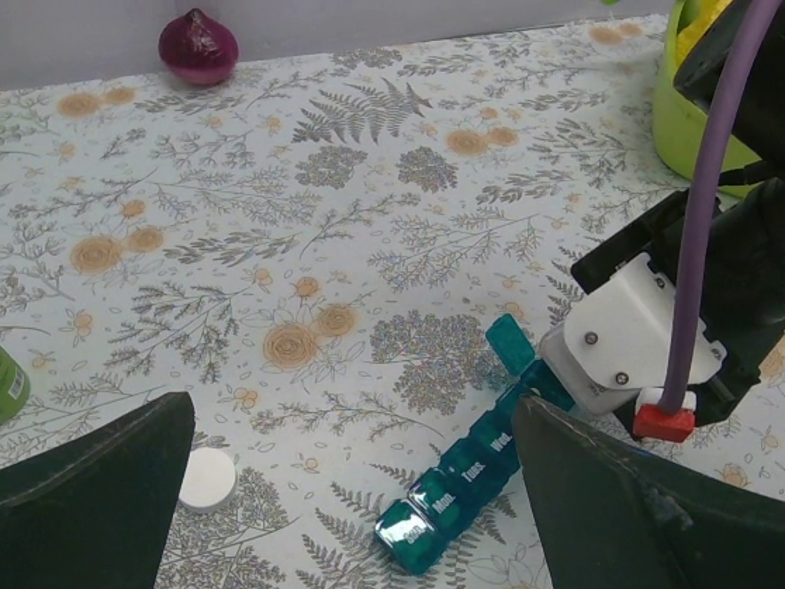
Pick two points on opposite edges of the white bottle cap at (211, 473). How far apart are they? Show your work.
Real size ≈ 3.9 cm
Endpoints: (201, 511), (218, 451)
Apparent size = √((218 − 201)² + (511 − 451)²) = 62 px
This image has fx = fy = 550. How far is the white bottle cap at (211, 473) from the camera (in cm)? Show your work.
Depth = focal length × real size / apparent size = 550 × 3.9 / 62 = 34.6 cm
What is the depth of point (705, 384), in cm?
25.1
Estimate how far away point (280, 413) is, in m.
0.381
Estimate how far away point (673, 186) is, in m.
0.528
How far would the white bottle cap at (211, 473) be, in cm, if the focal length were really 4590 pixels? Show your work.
Depth = focal length × real size / apparent size = 4590 × 3.9 / 62 = 288.7 cm
